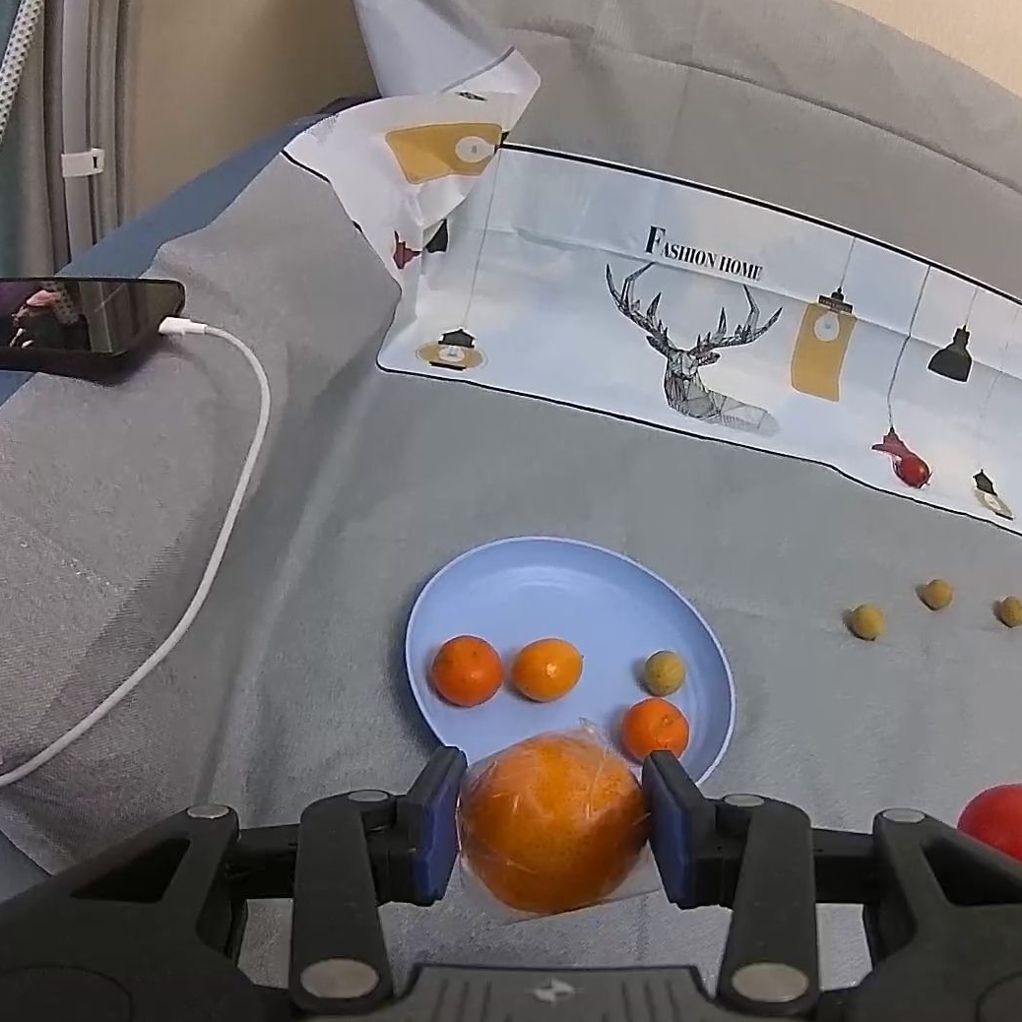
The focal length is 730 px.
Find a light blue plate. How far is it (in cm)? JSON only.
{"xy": [522, 591], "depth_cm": 45.0}
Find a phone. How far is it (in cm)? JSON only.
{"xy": [79, 328], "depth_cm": 26.3}
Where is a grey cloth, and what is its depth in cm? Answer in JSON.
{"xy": [46, 595], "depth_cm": 20.9}
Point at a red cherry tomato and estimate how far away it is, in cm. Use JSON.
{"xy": [1020, 822], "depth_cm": 13.9}
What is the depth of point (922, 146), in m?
0.583
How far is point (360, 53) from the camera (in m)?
0.661
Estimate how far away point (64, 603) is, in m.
0.214
